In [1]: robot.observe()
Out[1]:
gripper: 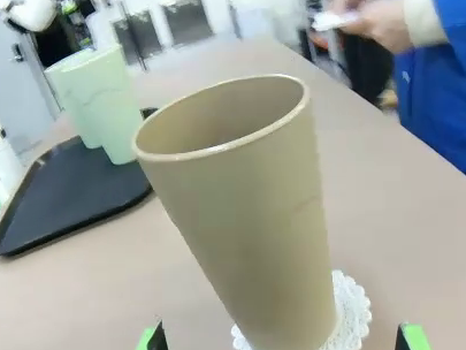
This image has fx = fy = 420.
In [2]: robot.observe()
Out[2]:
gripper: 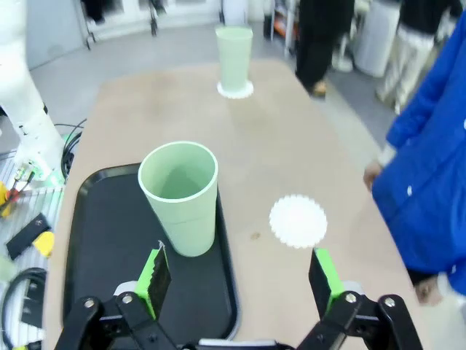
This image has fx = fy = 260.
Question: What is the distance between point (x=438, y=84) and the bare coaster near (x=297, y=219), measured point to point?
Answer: Around 18.2 inches

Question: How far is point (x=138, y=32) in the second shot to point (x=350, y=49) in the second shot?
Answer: Around 119.0 inches

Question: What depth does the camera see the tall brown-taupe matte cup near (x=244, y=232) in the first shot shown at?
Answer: Around 7.1 inches

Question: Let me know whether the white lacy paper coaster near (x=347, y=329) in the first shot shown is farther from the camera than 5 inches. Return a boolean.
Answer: True

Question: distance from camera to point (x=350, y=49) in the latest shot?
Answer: Around 112.9 inches

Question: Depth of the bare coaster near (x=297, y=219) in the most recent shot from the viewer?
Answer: Around 16.8 inches

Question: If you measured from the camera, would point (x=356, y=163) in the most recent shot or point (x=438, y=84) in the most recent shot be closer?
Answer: Point (x=438, y=84) in the most recent shot

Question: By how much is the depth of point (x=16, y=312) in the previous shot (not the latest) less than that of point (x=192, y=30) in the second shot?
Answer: 115.2 inches

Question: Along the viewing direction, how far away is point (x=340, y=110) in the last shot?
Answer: Around 82.8 inches

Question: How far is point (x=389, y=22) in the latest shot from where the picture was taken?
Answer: Around 77.8 inches

